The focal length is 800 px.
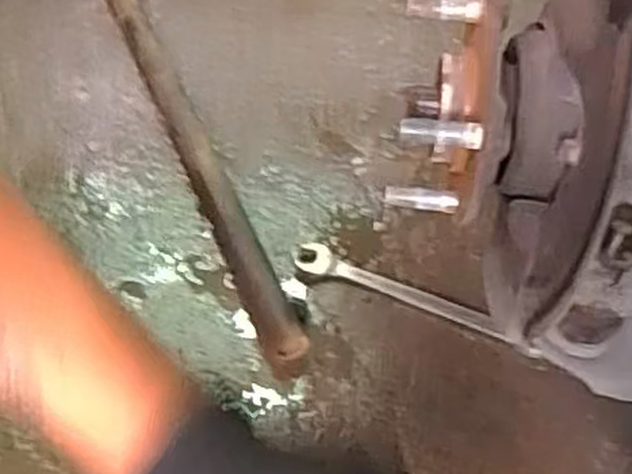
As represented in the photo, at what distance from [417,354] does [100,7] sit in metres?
0.634

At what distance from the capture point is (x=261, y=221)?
31.66 inches

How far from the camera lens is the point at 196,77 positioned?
97.5 centimetres

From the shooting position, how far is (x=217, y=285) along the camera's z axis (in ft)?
2.396

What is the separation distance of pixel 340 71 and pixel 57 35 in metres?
0.377

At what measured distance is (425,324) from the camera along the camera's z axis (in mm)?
739

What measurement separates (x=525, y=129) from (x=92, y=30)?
75.8 centimetres

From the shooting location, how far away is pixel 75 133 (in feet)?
2.899

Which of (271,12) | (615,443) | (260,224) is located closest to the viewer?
(615,443)

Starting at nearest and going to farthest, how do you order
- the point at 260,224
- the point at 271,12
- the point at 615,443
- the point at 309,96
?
the point at 615,443 < the point at 260,224 < the point at 309,96 < the point at 271,12

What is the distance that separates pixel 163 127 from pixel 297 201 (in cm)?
18.3

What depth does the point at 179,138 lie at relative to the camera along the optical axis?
855mm

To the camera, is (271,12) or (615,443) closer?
(615,443)

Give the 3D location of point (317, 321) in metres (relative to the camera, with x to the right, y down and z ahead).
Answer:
(-0.001, 0.074, 0.734)

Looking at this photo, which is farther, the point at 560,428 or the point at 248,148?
the point at 248,148

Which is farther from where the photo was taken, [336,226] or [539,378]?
[336,226]

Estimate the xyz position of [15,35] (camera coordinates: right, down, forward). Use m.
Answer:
(-0.398, -0.266, 0.996)

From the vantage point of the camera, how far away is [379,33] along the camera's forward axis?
1.008 m

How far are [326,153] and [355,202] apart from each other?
0.250 ft

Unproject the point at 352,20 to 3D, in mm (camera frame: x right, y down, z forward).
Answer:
(48, -284, 1042)

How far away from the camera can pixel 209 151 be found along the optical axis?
82.0cm

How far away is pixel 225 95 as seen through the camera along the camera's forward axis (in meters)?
0.950

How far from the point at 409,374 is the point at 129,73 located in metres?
0.486
